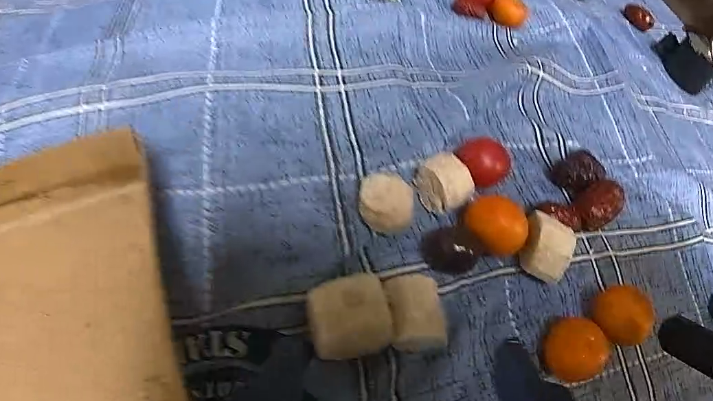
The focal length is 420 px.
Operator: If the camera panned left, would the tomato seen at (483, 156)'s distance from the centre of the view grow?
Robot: yes
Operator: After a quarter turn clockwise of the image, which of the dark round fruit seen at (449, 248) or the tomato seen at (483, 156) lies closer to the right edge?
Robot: the tomato
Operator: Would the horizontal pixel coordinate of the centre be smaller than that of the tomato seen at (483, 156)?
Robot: yes
